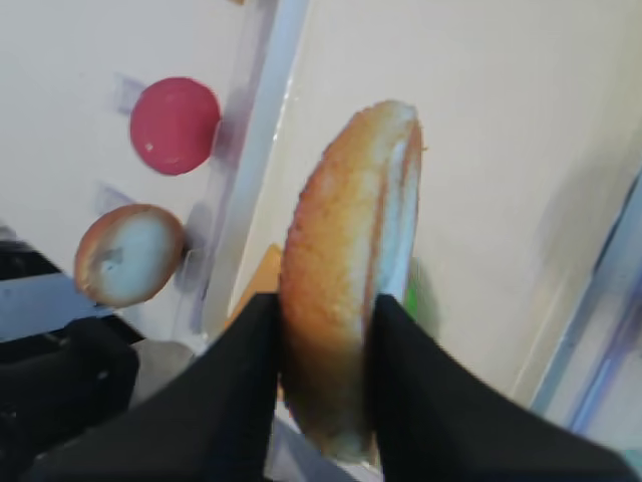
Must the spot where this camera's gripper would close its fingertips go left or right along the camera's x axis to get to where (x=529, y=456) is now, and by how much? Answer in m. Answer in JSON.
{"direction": "right", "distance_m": 0.024}

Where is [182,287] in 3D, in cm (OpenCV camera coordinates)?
(-13.3, 5.8, 46.1)

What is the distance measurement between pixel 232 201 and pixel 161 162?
0.199 feet

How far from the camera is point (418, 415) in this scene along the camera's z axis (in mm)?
70

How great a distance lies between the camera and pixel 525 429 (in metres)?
0.064

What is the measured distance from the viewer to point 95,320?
0.546m

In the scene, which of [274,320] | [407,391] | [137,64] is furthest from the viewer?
[137,64]

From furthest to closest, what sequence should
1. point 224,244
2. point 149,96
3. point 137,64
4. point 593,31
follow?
point 137,64 > point 224,244 > point 149,96 > point 593,31

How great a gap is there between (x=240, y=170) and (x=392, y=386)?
0.310 m

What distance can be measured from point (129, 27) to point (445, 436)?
498 mm

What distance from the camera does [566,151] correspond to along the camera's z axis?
284 millimetres

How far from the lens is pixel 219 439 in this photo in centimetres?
6.2

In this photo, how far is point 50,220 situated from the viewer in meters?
0.567

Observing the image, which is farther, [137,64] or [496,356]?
[137,64]

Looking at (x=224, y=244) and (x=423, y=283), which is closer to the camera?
(x=423, y=283)

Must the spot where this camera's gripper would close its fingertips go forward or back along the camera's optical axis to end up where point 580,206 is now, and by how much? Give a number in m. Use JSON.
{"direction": "forward", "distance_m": 0.159}

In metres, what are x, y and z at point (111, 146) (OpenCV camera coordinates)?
(-0.215, -0.081, 0.499)

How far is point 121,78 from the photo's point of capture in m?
0.480

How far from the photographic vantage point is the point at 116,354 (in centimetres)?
51.2

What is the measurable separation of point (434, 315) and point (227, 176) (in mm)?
204

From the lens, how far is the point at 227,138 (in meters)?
0.405

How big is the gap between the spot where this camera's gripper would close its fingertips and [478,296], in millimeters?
218

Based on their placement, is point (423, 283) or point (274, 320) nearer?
point (274, 320)

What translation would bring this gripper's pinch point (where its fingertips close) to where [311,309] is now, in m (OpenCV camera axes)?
(-0.002, -0.009, -0.027)

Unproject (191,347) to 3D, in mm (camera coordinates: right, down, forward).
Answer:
(-126, 116, 465)

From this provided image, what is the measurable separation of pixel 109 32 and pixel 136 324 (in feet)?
0.954

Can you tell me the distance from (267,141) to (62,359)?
0.326 m
